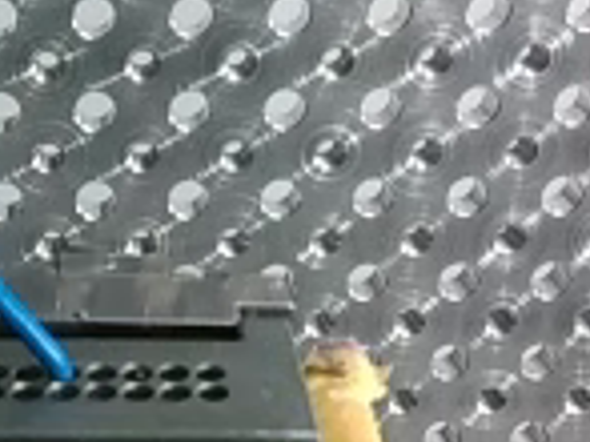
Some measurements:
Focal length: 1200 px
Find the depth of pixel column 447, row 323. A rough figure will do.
About 0.30 metres
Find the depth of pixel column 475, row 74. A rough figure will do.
About 0.27 metres
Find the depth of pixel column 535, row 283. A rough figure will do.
About 0.30 metres
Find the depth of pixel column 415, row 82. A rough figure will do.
About 0.27 metres
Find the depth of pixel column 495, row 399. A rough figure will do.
About 0.31 metres
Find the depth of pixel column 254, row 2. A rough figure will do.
About 0.26 metres
